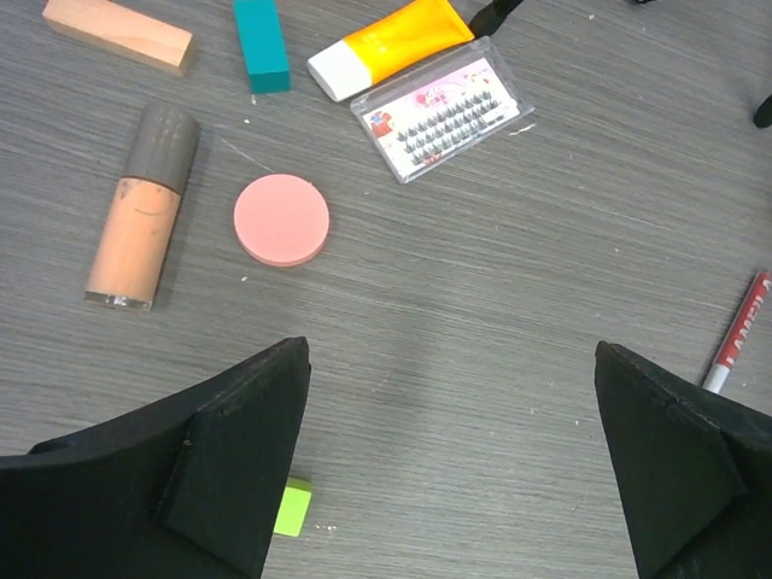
Gripper fingertips — closer to the yellow tube at pixel (422, 29) or the pink round compact?
The pink round compact is the closer one.
Work out how far left or right the tan bottle at pixel (156, 175) is from the claw. (Unit: inches) Round it.
Roughly 6 in to the left for the tan bottle at pixel (156, 175).
If the hand keeps moving straight where it points, how far until the fingertips are level with the tan bottle at pixel (156, 175) in inches? Round it.
6 in.
